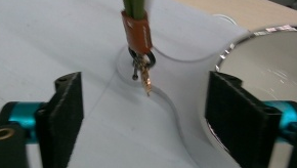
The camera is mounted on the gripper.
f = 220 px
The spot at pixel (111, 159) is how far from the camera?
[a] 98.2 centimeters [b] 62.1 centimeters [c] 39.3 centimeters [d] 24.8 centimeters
d
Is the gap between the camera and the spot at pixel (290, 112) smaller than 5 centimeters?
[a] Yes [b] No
b
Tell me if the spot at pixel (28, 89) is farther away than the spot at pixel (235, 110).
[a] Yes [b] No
a
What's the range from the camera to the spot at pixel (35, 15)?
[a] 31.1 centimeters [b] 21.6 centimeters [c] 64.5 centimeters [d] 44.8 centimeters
a
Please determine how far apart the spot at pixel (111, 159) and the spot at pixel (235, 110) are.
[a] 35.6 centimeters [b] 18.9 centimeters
b
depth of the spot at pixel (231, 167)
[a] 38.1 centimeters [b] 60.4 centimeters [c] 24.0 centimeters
c
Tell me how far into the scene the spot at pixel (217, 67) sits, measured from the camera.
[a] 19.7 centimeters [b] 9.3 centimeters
a
